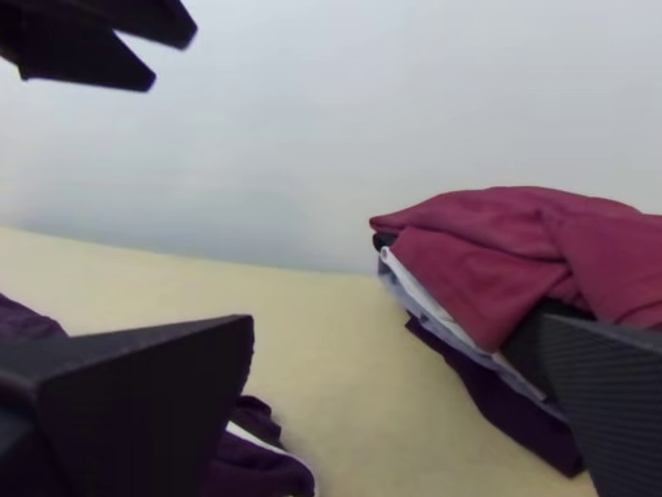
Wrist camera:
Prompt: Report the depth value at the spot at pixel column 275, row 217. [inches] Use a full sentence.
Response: In this image, the depth of the spot at pixel column 275, row 217 is roughly 25.8 inches.

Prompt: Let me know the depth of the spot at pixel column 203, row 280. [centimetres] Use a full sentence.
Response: The camera sees the spot at pixel column 203, row 280 at a depth of 55.5 centimetres.

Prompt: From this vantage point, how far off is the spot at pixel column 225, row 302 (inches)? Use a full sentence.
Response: The estimated depth of the spot at pixel column 225, row 302 from the camera is 19.3 inches.

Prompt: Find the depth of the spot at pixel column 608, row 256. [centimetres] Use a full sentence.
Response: The range from the camera to the spot at pixel column 608, row 256 is 24.3 centimetres.

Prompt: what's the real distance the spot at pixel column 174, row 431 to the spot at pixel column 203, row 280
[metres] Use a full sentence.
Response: In the real scene, the spot at pixel column 174, row 431 and the spot at pixel column 203, row 280 are separated by 0.500 metres, point to point.

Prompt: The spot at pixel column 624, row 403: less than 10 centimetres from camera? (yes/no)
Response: yes

